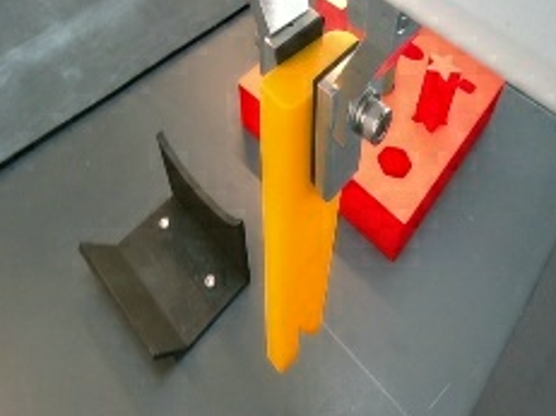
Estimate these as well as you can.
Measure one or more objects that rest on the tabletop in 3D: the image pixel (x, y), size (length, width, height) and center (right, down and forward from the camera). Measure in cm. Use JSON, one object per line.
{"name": "black plastic bracket", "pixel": [184, 265], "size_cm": [11.8, 10.3, 6.1], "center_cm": [-10.4, 3.9, 35.3]}

